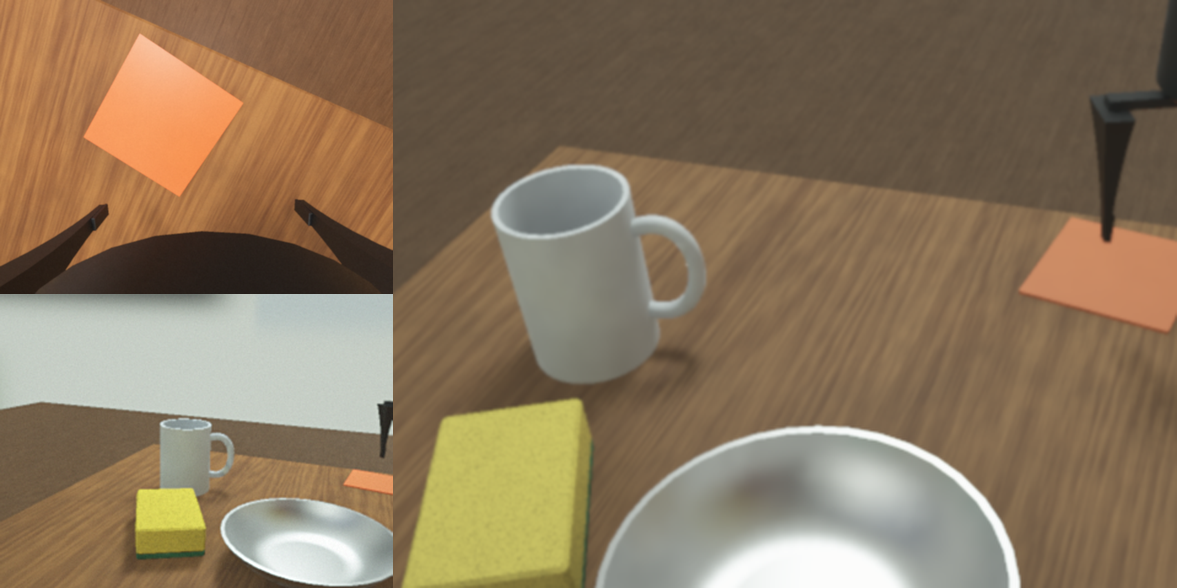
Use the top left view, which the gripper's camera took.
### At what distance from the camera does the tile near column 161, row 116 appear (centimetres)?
Roughly 17.3 centimetres.

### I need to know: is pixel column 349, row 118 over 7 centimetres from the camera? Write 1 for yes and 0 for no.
1

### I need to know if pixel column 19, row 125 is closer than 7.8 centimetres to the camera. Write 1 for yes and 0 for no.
0

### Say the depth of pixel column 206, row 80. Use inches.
Depth: 6.5 inches.

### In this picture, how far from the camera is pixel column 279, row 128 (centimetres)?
Its depth is about 17.3 centimetres.

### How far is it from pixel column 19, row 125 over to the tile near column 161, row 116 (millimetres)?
That's roughly 116 millimetres.

